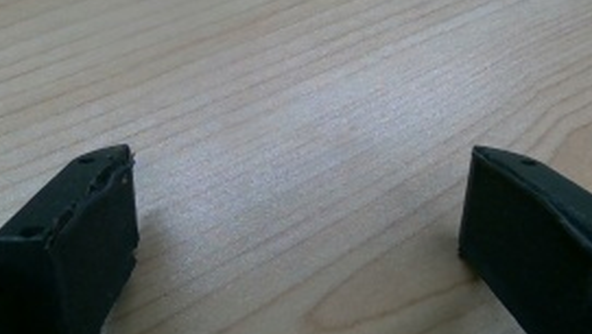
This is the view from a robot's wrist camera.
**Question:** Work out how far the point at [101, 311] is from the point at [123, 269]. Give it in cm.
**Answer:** 1.6 centimetres

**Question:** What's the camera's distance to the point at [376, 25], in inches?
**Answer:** 5.4 inches

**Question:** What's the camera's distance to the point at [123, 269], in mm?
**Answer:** 90 millimetres

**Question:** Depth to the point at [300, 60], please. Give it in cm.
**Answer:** 12.9 centimetres

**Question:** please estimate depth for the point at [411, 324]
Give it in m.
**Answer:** 0.101 metres

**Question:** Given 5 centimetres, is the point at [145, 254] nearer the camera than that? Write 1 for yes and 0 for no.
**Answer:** 0

